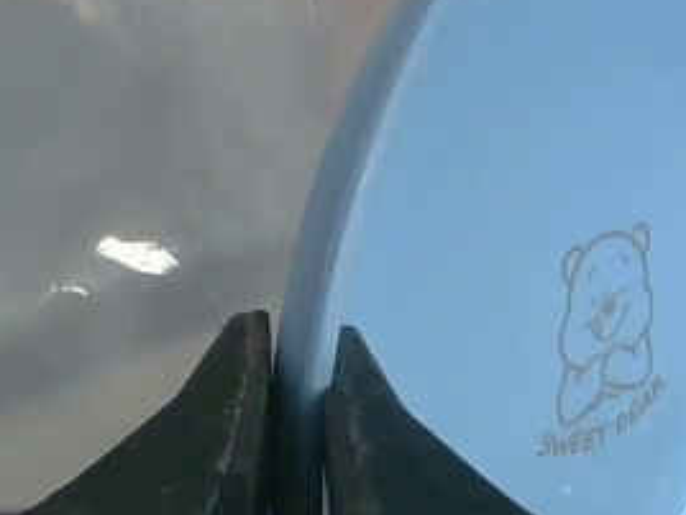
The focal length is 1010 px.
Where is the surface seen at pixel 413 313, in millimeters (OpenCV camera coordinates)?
(11, 9, 163)

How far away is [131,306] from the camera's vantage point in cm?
34.6

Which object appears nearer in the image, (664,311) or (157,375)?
(664,311)

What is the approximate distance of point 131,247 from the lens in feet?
1.122

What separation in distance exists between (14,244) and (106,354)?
0.052 metres

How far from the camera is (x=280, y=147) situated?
37.1cm

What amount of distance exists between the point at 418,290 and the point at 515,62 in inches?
1.66

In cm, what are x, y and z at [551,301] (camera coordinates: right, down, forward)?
(3.8, 0.8, 18.8)

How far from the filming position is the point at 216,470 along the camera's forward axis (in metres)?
0.090

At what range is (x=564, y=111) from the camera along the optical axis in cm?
18.1

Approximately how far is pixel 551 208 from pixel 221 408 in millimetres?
96

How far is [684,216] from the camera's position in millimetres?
211

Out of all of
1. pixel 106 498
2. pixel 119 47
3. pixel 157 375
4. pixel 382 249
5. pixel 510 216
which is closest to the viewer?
pixel 106 498

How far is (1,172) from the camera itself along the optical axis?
31.0 cm

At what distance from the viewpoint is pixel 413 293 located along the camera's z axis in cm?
16.3

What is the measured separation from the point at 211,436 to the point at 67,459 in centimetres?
26.4

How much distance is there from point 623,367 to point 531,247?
42 millimetres

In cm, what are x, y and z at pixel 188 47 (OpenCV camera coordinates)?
(-5.3, -7.2, 34.2)

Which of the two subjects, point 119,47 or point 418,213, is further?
point 119,47

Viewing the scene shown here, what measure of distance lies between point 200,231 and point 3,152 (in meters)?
0.077

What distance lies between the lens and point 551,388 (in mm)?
192

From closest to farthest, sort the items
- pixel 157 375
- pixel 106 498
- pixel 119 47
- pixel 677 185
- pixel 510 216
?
pixel 106 498 → pixel 510 216 → pixel 677 185 → pixel 119 47 → pixel 157 375

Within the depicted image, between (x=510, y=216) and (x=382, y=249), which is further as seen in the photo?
(x=510, y=216)
